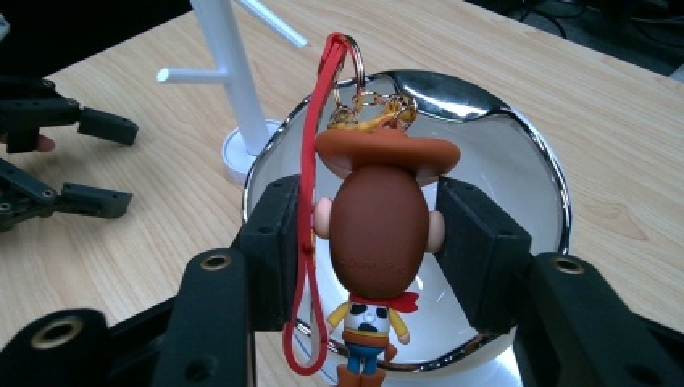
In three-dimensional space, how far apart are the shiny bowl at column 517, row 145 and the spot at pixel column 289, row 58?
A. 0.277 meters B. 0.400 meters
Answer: A.
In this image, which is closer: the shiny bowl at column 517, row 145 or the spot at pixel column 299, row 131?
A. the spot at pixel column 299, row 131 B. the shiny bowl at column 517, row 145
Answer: B.
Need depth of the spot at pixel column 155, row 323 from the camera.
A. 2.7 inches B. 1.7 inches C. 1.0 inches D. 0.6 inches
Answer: A.
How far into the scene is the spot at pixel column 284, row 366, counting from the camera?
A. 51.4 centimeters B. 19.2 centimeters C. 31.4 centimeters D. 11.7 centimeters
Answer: B.
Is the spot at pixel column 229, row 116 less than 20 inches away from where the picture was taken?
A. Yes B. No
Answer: A.
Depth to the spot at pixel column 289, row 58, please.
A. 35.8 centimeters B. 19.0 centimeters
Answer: A.
